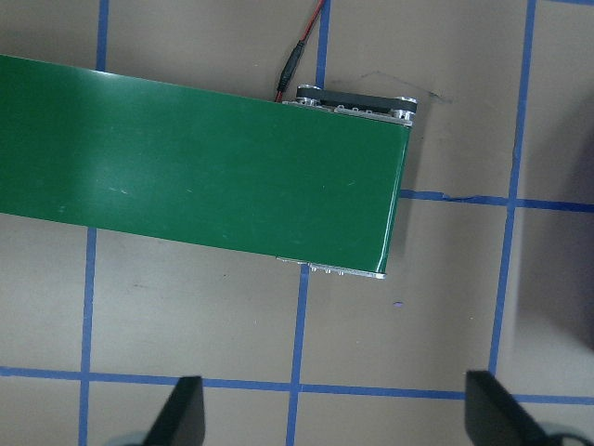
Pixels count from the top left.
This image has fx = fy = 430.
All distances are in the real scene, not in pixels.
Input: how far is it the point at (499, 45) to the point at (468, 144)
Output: 11.9 centimetres
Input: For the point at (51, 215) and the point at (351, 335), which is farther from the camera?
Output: the point at (351, 335)
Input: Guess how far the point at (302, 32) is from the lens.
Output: 47.9 centimetres
